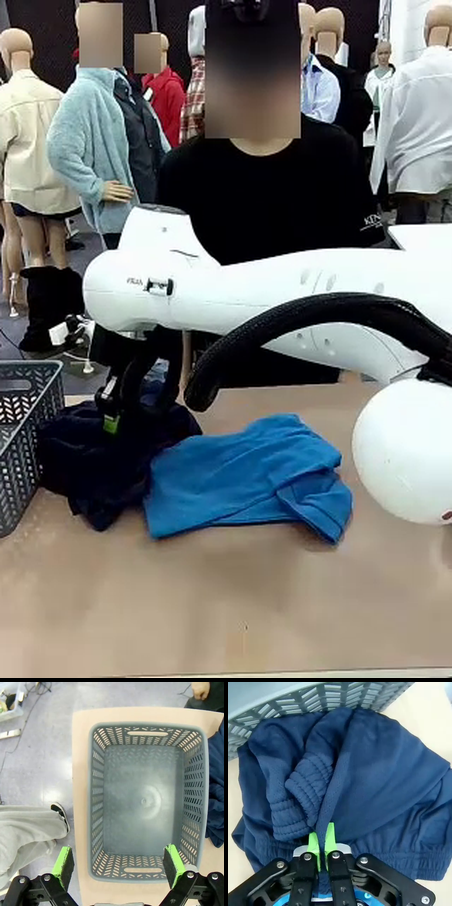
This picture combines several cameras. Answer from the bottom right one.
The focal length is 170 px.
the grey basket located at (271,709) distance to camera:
10.7 cm
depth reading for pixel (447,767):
16.0 cm
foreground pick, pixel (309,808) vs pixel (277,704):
pixel (277,704)
